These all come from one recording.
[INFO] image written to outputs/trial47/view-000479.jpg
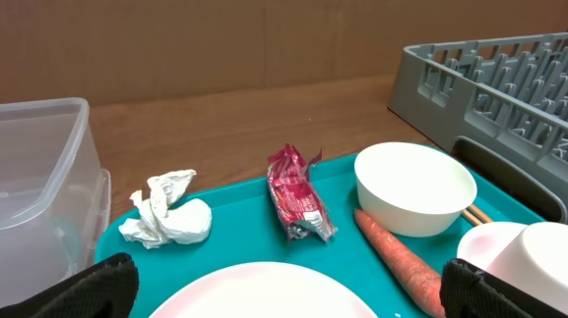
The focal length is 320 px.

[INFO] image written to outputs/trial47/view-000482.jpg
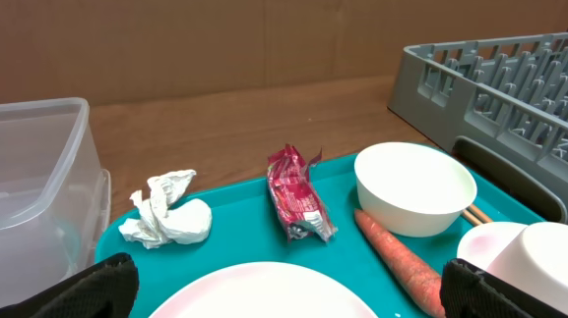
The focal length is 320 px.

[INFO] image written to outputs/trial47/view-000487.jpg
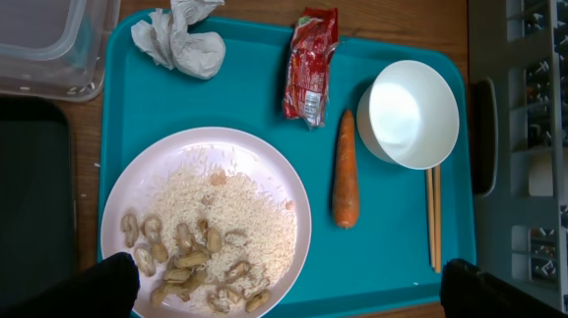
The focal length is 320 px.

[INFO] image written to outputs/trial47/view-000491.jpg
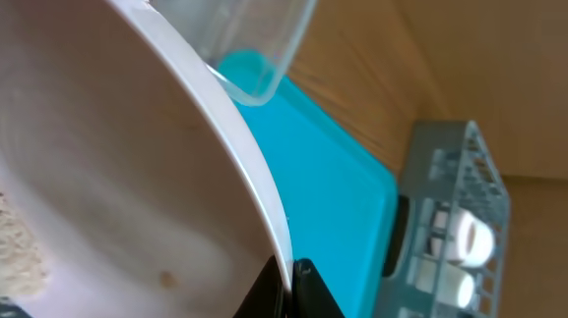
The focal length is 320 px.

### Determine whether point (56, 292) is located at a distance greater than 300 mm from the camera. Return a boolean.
False

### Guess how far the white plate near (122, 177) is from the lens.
About 107 mm

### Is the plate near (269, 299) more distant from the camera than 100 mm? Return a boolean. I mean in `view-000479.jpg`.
True

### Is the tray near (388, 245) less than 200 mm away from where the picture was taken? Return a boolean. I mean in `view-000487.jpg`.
False

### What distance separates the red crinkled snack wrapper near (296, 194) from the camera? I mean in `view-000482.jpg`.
About 347 mm

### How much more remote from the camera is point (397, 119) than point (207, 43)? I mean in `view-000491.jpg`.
About 293 mm

